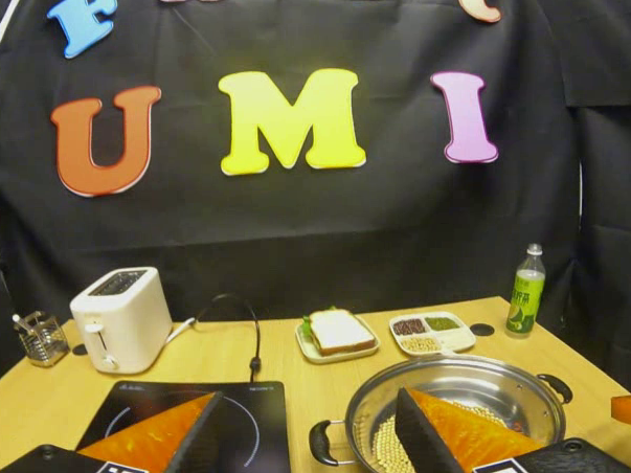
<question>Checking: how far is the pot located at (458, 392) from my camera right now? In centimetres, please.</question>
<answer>38.5 cm.</answer>
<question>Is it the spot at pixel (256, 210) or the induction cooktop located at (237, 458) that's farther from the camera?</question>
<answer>The spot at pixel (256, 210).</answer>
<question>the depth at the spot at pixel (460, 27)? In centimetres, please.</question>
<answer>73.6 cm.</answer>
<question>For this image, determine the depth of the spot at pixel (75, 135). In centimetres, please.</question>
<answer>66.1 cm.</answer>
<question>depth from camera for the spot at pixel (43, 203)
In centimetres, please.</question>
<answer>66.5 cm.</answer>
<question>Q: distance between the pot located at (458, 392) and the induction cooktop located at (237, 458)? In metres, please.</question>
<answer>0.306 m.</answer>
